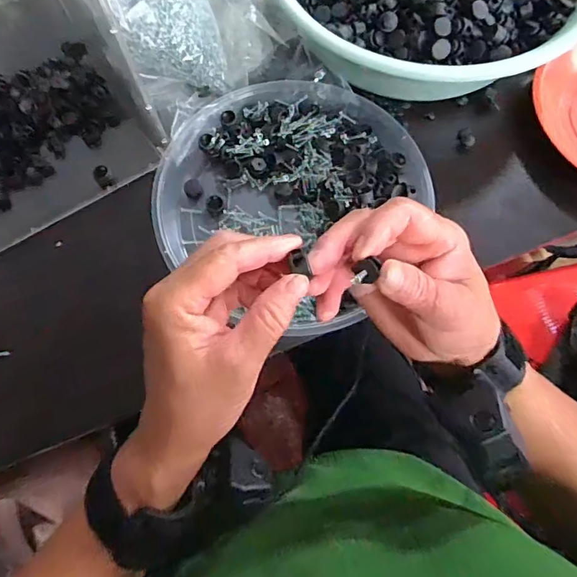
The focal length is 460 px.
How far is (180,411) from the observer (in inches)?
9.15

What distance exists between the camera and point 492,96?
44.7 centimetres

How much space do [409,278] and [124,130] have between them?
0.351 metres

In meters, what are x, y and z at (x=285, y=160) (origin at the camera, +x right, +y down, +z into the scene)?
(-0.005, -0.122, 0.417)

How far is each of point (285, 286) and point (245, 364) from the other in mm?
43

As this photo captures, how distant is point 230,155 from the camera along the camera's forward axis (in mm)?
420

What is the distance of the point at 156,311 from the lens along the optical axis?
22.3 centimetres

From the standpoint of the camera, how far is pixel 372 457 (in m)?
0.537

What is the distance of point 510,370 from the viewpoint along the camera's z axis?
0.311 m

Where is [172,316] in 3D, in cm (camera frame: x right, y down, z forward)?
(-5.7, 1.1, 22.4)

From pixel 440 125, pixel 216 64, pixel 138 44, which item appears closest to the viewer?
pixel 138 44

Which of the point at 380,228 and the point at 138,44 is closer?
the point at 380,228

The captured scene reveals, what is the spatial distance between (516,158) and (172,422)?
39.1 cm

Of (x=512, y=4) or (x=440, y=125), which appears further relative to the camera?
(x=440, y=125)

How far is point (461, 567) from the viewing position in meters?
0.297

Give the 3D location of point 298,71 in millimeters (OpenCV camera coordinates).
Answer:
(9, -217, 431)

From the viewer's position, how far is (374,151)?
0.418 metres

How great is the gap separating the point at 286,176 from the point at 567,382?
1.564ft

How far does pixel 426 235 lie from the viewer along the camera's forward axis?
266 mm

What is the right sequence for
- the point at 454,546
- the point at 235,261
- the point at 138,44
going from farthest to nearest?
the point at 138,44 > the point at 454,546 > the point at 235,261

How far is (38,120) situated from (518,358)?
1.547 ft

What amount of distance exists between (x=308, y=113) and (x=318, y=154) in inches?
1.70

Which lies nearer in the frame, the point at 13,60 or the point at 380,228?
the point at 380,228
